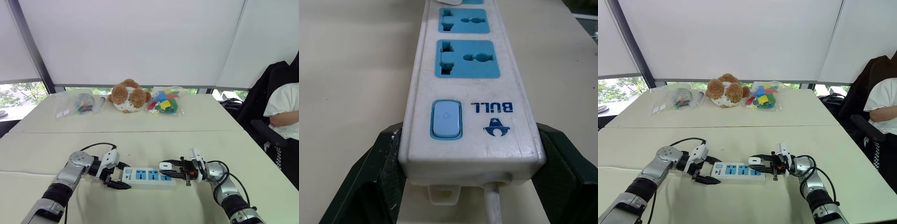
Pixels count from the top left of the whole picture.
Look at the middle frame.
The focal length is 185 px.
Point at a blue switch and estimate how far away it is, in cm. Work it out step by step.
Pixel: (446, 120)
Endpoints: (433, 119), (459, 119)
Size in the image = 459 − 433 = 26 px
Physical size ≈ 1.1 cm
Depth = focal length × physical size / size in the image = 185 × 1.1 / 26 = 7.8 cm
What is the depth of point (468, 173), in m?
0.073
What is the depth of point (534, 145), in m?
0.070
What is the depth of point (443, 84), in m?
0.088
